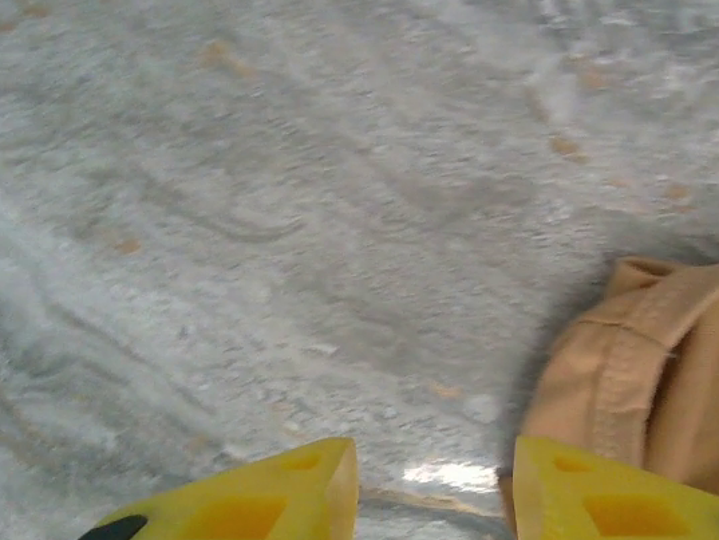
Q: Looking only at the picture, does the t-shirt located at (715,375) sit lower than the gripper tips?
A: No.
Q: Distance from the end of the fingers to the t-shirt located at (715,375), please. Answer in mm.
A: Around 89 mm to the t-shirt located at (715,375).
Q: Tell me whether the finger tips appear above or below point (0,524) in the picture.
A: In the picture, the finger tips are above point (0,524).
